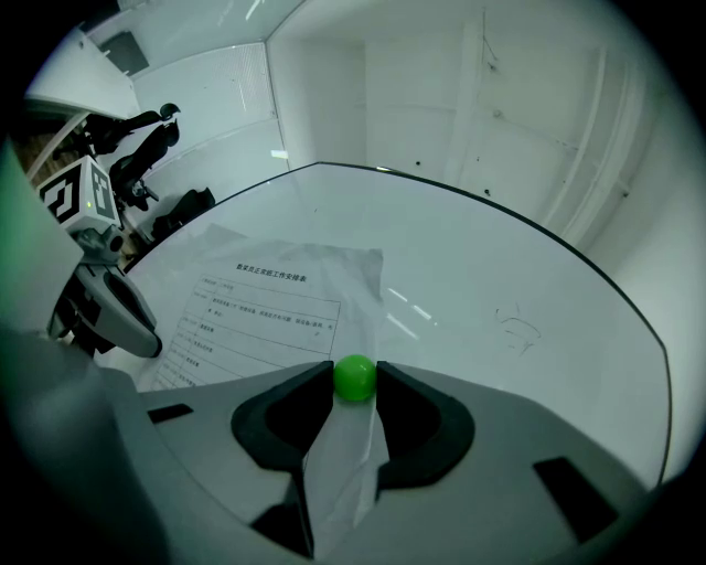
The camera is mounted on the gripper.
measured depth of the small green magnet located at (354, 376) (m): 0.097
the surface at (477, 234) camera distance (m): 0.189
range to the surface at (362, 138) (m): 2.456
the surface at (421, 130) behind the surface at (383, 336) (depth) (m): 1.622
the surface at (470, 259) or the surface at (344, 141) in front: surface at (470, 259)
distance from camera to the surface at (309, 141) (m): 2.178
